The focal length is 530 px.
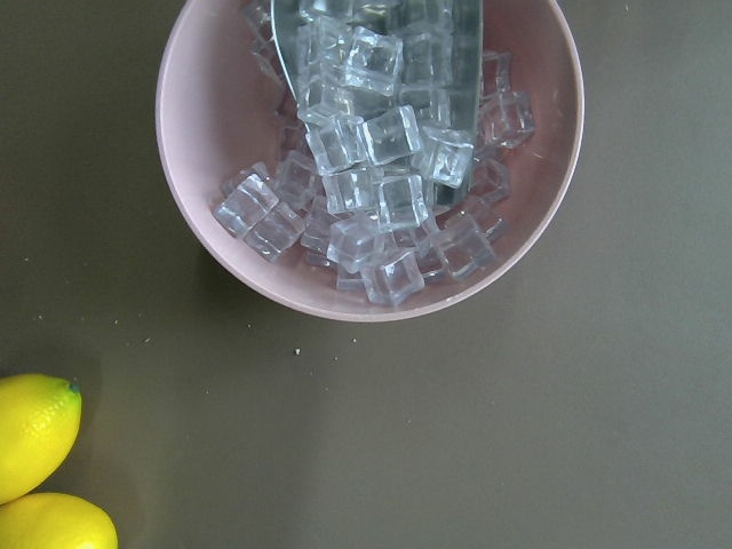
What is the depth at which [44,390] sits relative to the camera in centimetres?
30.8

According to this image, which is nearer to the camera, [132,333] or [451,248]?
[451,248]

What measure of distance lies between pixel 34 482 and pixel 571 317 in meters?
0.335

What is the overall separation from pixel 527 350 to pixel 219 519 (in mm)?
226

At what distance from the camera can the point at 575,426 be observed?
0.333m

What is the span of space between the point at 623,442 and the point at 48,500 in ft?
1.147

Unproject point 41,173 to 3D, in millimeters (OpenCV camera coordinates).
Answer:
(-216, -66, 351)

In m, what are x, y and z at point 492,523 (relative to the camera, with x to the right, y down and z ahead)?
(0.079, 0.158, 0.334)

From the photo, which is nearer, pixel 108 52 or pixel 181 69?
pixel 181 69

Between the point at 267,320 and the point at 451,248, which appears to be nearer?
the point at 451,248

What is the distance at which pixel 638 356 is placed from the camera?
1.091 ft

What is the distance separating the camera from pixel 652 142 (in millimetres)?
335

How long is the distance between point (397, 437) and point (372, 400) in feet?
0.092

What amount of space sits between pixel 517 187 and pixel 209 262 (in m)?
0.197

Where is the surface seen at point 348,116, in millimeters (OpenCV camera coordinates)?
(-9, -76, 256)

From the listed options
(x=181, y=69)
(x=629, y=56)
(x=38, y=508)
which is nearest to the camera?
(x=181, y=69)

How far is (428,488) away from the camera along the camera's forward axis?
0.336 metres

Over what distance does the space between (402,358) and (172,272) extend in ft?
0.523

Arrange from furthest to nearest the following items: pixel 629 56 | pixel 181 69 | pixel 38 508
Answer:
pixel 629 56 → pixel 38 508 → pixel 181 69

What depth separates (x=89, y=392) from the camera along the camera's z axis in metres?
0.345

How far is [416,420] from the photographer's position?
337mm

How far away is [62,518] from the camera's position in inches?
11.79

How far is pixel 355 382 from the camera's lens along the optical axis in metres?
0.339
